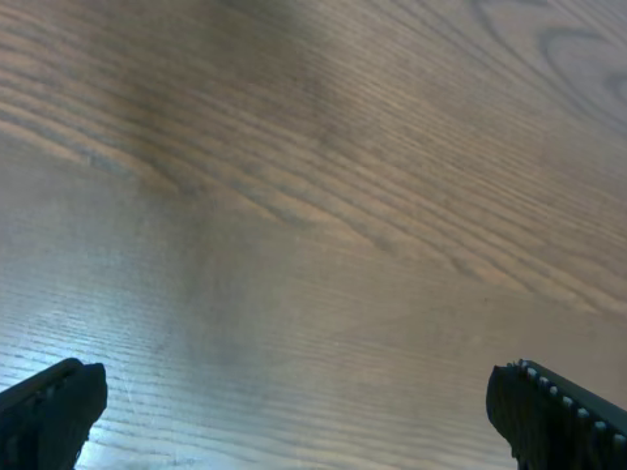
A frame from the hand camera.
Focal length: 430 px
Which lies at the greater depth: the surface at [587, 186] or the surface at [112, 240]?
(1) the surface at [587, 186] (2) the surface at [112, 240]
(1) the surface at [587, 186]
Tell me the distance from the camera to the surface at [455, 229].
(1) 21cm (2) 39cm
(2) 39cm
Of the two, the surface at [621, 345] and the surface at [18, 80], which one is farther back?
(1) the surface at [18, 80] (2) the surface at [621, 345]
(2) the surface at [621, 345]
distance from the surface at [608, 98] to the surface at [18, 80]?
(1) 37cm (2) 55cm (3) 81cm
(2) 55cm
